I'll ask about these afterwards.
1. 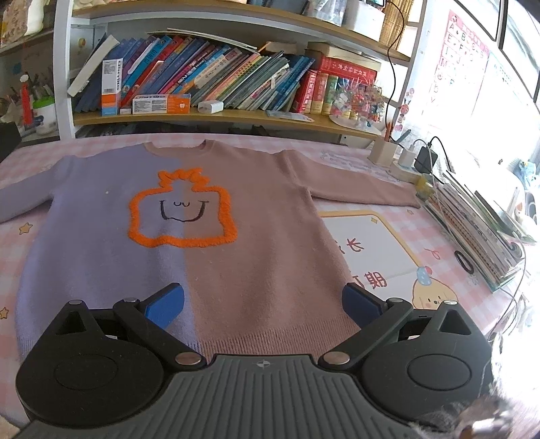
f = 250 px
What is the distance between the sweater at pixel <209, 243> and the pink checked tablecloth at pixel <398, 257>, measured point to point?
26.8 cm

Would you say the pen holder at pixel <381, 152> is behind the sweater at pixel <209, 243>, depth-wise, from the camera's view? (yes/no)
yes

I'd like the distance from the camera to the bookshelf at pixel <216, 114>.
57.0 cm

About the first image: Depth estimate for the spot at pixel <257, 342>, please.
19.9 cm

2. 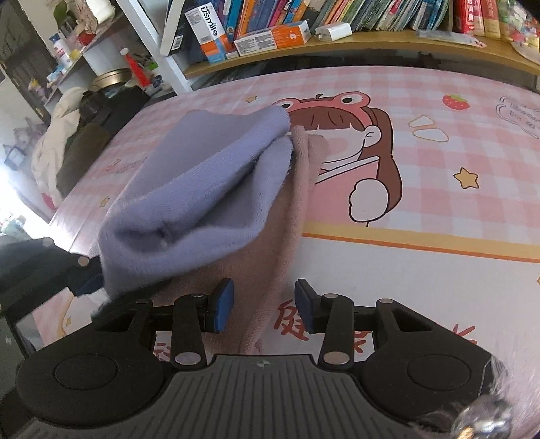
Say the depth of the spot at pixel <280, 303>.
16.0 cm

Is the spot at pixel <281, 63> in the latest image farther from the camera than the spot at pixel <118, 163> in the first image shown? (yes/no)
yes

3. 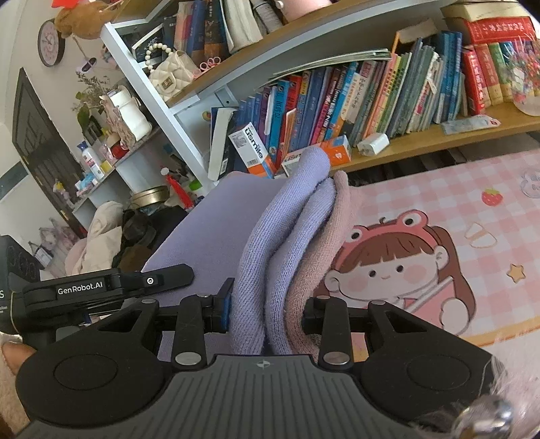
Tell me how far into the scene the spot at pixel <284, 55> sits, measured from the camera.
57.2 cm

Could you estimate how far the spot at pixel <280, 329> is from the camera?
10.1 cm

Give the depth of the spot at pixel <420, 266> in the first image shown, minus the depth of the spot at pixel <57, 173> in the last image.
-119.6 cm

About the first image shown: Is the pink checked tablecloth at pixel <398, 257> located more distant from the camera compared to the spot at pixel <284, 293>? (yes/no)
yes

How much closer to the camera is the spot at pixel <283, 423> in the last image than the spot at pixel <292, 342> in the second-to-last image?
11.2 cm

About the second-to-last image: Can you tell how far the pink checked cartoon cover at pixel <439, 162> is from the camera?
18.1 cm

